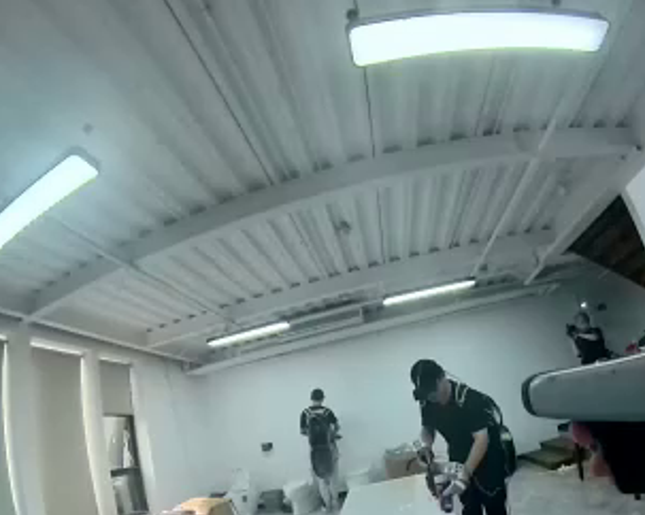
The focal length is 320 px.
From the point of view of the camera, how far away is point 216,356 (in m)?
5.07

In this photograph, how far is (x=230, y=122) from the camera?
1806 millimetres

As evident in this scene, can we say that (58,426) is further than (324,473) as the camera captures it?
No

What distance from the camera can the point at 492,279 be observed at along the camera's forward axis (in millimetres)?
4508

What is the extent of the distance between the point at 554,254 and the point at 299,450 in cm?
455.8

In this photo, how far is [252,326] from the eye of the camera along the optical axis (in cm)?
426.4

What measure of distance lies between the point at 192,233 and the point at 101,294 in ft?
5.08

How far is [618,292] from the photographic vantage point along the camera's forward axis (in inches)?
156.81

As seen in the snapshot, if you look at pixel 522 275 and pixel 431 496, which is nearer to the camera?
pixel 431 496

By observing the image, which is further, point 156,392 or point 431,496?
point 156,392

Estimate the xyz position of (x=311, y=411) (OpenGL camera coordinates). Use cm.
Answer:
(-15.7, -201.7, -388.6)

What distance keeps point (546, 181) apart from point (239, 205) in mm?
2627

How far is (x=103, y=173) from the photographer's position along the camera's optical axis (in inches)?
71.71

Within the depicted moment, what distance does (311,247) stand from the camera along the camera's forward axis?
3157 mm

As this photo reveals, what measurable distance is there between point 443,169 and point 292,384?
12.644 feet

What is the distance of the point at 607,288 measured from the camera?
13.878 feet

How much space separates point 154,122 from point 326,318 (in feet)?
10.86

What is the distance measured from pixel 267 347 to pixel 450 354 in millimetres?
2812

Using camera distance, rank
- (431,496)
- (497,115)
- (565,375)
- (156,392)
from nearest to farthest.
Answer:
(565,375) → (431,496) → (497,115) → (156,392)

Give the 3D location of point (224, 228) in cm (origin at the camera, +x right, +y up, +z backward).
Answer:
(-68.6, 22.0, -230.7)

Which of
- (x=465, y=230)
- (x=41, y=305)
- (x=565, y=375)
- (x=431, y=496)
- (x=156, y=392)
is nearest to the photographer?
(x=565, y=375)

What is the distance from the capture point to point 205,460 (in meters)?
4.33

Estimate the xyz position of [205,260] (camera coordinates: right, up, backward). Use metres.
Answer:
(-1.068, 0.003, -2.933)
